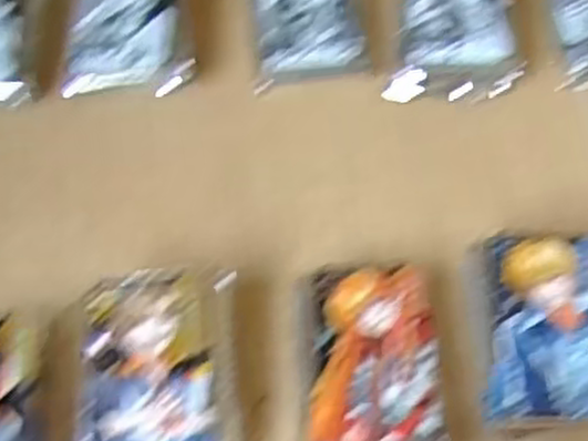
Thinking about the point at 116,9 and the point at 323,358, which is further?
the point at 116,9

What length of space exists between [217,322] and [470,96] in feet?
0.627

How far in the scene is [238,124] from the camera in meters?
0.474

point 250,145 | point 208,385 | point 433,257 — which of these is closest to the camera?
point 208,385

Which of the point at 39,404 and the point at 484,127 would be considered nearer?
the point at 39,404

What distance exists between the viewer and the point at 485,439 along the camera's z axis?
373 mm

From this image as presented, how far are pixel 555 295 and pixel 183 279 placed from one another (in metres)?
0.168

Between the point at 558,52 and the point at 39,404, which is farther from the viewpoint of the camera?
the point at 558,52

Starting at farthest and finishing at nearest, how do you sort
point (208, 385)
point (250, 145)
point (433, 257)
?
point (250, 145) > point (433, 257) > point (208, 385)

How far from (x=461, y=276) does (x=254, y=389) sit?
0.111 meters

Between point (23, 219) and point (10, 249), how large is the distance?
0.020m

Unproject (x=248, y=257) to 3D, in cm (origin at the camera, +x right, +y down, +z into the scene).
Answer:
(-2.2, 1.8, 43.0)

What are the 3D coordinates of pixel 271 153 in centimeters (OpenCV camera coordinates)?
(-1.2, -3.6, 46.5)

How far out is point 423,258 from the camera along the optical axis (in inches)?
16.42

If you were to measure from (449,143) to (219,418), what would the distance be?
0.625 ft

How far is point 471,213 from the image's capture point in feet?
1.407

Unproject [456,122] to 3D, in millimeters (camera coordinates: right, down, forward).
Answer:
(89, -54, 461)

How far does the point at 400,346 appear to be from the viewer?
1.238ft

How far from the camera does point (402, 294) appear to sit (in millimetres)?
390

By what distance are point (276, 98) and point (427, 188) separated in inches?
4.01

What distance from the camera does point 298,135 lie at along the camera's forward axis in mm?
468

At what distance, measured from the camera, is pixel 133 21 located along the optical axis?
18.93 inches

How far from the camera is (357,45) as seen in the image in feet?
1.566
